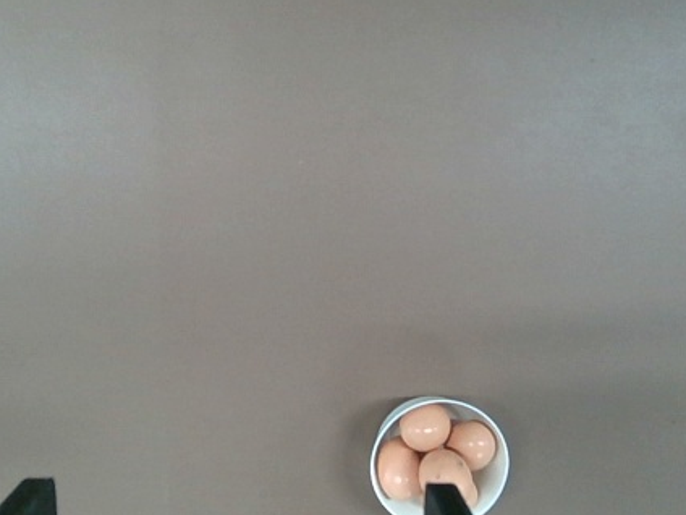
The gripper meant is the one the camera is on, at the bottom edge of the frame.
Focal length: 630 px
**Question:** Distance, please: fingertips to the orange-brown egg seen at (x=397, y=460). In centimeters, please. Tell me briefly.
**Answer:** approx 40.0 cm

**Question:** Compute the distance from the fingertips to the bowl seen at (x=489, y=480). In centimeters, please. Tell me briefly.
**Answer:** I estimate 44.4 cm.

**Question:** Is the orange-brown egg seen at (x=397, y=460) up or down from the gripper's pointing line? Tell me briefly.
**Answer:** Move down.

